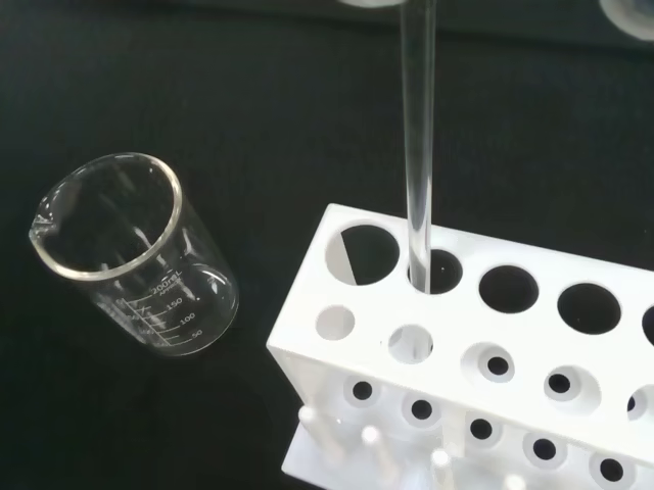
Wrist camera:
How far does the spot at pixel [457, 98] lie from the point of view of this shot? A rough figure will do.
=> 41 cm.
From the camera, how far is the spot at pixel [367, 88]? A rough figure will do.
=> 43 cm.
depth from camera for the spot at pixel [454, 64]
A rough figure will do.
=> 43 cm.
